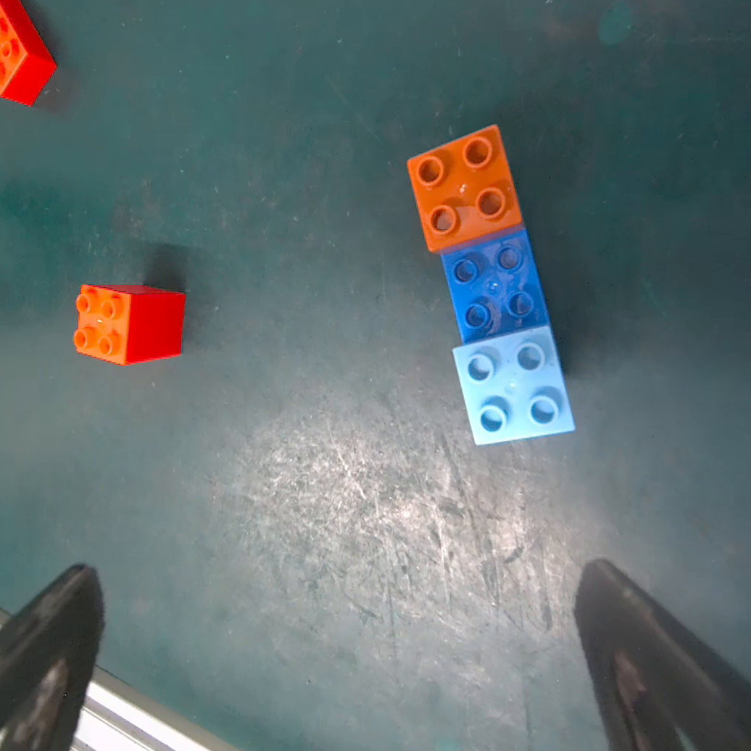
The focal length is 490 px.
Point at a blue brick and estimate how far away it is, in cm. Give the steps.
Location: (507, 367)
Edge pixels: (464, 400), (562, 376)
Size in pixels = √((562 − 464)² + (400 − 376)²) = 101 px
Real size ≈ 3.1 cm
Distance = focal length × real size / size in pixels = 490 × 3.1 / 101 = 15.0 cm
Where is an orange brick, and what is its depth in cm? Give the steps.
Location: (464, 186)
Edge pixels: (450, 142), (477, 238)
Size in pixels = √((477 − 450)² + (238 − 142)²) = 100 px
Real size ≈ 3.2 cm
Distance = focal length × real size / size in pixels = 490 × 3.2 / 100 = 15.7 cm
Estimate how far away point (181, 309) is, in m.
0.263
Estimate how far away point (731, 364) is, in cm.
16.9
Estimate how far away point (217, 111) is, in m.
0.251
